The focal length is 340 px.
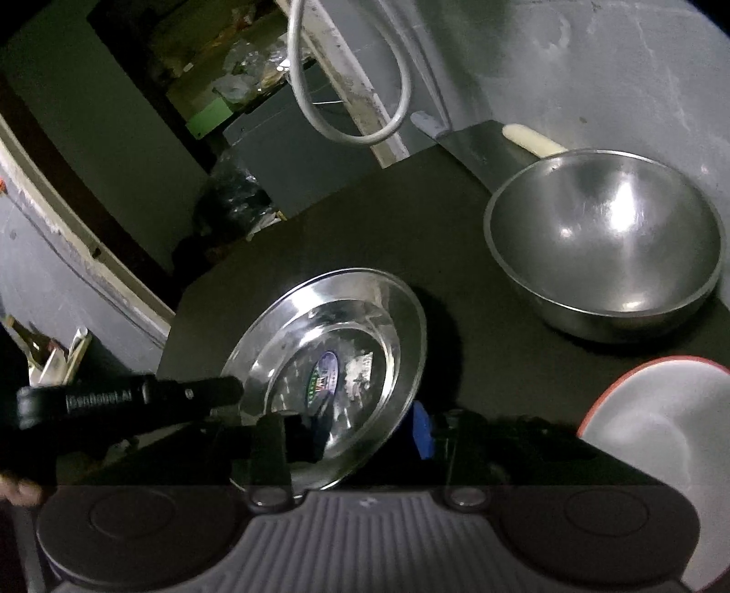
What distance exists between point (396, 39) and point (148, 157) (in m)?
1.521

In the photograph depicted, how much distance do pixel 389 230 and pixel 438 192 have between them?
0.192ft

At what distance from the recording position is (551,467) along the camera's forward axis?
6.1 centimetres

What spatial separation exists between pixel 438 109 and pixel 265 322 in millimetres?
503

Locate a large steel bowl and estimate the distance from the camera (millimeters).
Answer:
[607,247], 145 millimeters

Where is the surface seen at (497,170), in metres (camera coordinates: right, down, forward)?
(0.110, -0.125, 0.258)

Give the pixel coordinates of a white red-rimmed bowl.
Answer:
(661, 438)

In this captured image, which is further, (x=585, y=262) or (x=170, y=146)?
(x=170, y=146)

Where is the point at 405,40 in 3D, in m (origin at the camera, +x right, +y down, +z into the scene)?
(0.056, -0.426, 0.393)

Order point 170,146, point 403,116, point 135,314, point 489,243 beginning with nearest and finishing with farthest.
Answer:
1. point 489,243
2. point 403,116
3. point 135,314
4. point 170,146

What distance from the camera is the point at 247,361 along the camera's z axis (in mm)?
217

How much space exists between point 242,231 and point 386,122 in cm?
116.6

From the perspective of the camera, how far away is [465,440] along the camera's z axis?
3.07 inches

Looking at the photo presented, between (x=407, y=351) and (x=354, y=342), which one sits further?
(x=354, y=342)

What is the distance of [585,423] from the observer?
0.300 feet

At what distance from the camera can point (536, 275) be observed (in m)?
0.158

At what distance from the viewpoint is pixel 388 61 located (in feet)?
1.486

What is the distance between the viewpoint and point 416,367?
5.84 inches

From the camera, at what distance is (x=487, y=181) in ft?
0.835
